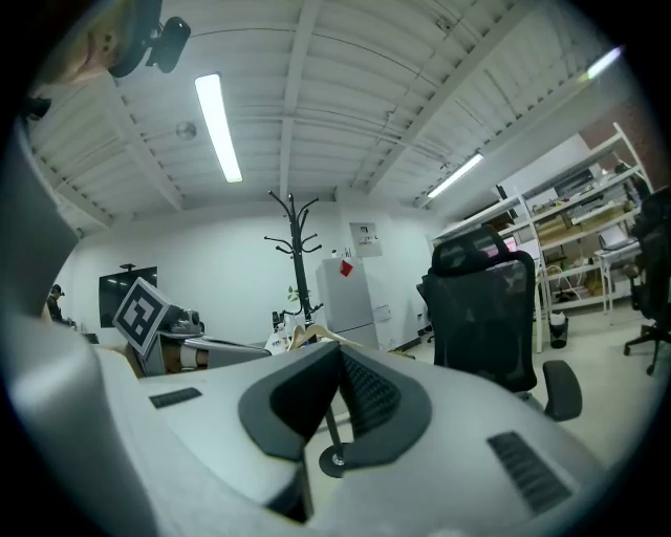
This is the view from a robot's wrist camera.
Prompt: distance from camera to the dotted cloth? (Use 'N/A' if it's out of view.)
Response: N/A

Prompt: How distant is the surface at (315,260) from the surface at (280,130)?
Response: Roughly 1.72 meters.

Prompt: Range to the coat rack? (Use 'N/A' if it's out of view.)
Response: The camera is 0.83 meters from the coat rack.

